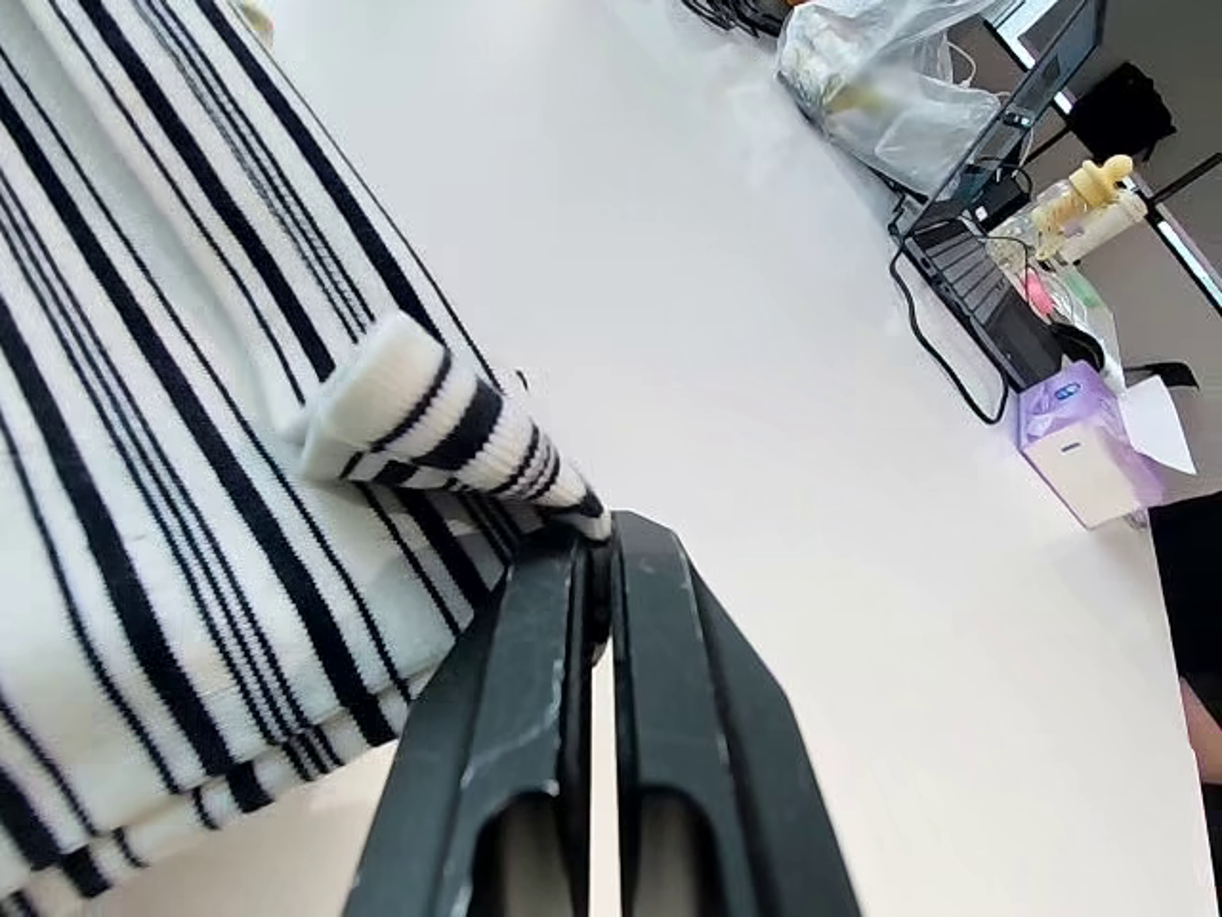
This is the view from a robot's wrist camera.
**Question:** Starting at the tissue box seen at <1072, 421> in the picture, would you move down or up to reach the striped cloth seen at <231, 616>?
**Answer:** Down

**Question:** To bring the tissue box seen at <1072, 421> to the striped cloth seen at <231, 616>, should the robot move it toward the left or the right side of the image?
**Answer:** Left

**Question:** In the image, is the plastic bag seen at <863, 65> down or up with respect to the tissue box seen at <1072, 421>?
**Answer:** Up

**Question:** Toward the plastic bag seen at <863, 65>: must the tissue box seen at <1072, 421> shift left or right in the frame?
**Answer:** Left

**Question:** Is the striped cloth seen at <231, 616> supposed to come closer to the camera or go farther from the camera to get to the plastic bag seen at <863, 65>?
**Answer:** Farther

